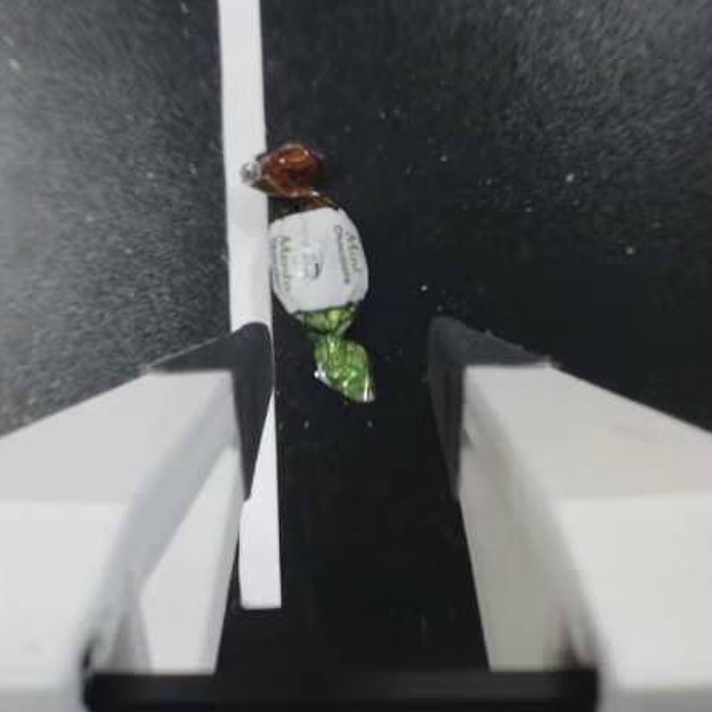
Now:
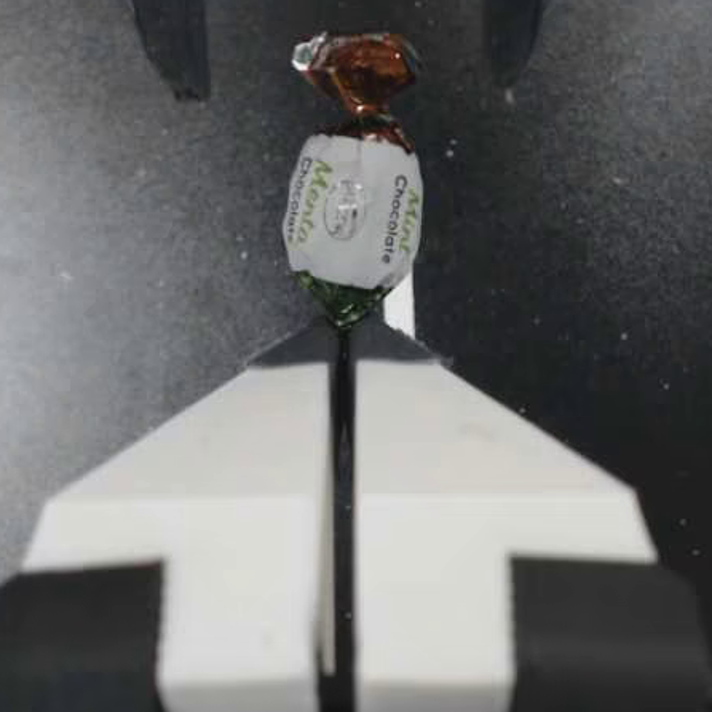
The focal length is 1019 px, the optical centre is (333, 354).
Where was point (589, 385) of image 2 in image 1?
[531, 285]
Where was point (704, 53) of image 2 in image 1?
out of view
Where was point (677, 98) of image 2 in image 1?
out of view
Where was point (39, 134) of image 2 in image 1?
out of view
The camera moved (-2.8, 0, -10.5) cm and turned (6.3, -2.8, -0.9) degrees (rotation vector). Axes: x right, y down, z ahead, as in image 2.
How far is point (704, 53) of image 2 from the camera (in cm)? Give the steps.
In image 1: out of view, so can't triangulate
Depth ≈ 34.1 cm
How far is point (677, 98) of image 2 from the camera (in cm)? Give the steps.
In image 1: out of view, so can't triangulate
Depth ≈ 34.0 cm
